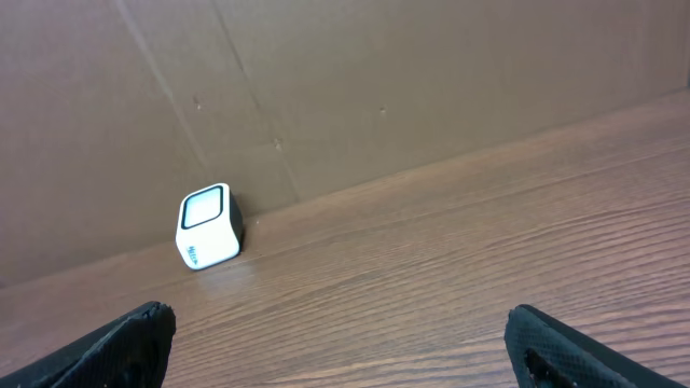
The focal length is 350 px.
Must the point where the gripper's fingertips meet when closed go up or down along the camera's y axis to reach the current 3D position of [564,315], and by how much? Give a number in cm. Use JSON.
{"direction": "down", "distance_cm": 6.4}

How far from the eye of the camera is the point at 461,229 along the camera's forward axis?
422 mm

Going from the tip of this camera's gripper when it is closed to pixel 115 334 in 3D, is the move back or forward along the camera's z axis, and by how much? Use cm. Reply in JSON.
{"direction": "back", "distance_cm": 2.2}

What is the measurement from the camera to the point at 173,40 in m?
0.553

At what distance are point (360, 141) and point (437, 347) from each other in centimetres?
38.9

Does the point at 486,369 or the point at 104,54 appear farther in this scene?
the point at 104,54

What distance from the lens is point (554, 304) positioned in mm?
290

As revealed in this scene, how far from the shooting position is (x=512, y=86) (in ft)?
1.827

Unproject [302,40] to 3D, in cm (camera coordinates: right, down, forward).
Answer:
(-6.2, -23.7, 54.4)

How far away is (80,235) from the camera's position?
73.8 cm

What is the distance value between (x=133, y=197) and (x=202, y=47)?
334 mm

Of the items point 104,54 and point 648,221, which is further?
point 104,54

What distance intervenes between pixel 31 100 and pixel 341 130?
1.805 ft

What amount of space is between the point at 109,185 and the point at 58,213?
5.86 inches

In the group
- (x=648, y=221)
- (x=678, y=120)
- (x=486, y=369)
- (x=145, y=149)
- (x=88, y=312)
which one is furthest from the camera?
(x=145, y=149)

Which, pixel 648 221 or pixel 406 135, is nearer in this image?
pixel 648 221

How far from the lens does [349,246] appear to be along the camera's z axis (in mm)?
472

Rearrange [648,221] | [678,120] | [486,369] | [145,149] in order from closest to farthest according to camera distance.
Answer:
[486,369] → [648,221] → [678,120] → [145,149]

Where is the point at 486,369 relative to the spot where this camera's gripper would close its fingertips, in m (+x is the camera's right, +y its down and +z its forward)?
(0.109, 0.098, 0.166)

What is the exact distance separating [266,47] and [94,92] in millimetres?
317

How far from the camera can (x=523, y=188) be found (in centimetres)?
45.7

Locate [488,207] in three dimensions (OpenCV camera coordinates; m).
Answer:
(0.188, 0.019, 0.445)

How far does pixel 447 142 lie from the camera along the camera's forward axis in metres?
0.603

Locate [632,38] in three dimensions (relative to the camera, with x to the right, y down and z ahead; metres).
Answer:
(0.436, -0.232, 0.520)

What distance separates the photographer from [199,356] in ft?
1.241

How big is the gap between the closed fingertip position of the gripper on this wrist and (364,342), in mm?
251

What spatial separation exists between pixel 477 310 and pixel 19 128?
32.15 inches
